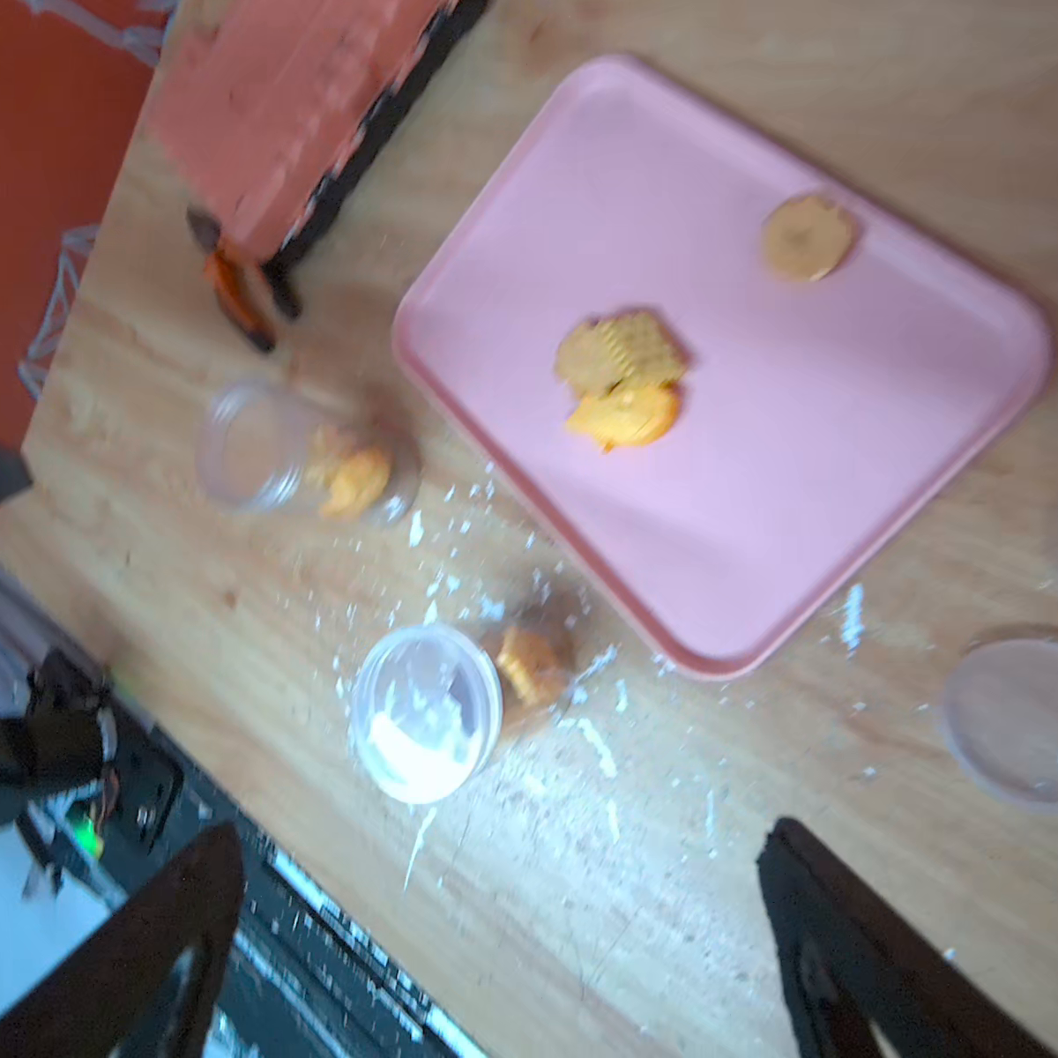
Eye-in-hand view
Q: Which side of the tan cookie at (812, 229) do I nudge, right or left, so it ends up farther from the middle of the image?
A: left
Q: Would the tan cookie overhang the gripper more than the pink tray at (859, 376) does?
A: no
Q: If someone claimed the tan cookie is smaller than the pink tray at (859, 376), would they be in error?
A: no
